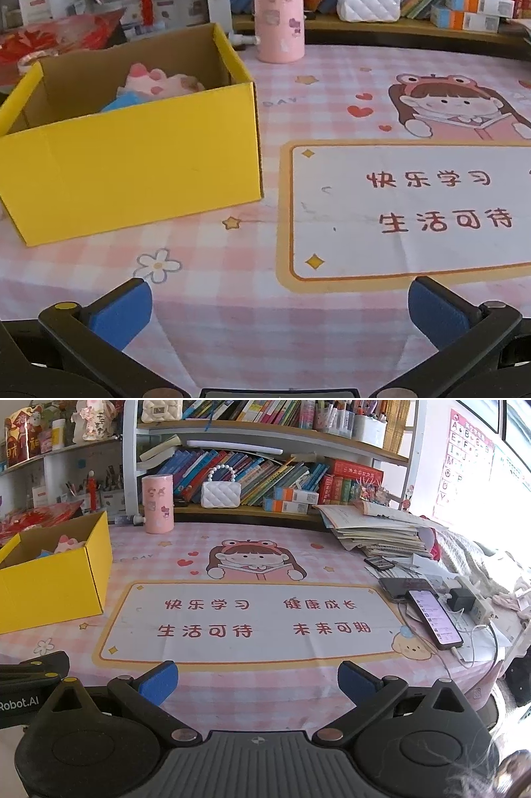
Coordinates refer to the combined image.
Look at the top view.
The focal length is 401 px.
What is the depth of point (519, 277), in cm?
28.8
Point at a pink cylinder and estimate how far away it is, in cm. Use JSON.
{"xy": [279, 14], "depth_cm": 61.4}
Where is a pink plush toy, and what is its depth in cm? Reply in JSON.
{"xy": [160, 81], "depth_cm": 44.9}
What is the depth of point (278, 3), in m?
0.602
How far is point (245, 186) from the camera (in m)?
0.356
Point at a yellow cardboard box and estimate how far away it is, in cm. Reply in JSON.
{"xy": [131, 158], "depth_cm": 30.2}
